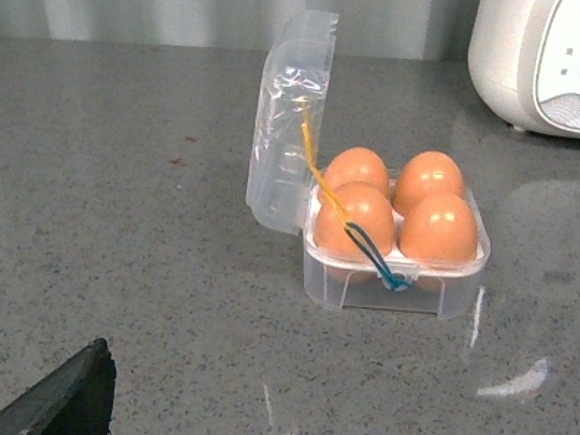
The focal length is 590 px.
Straight-line range from the fingertips to the egg at pixel x=429, y=174: 24.3 centimeters.
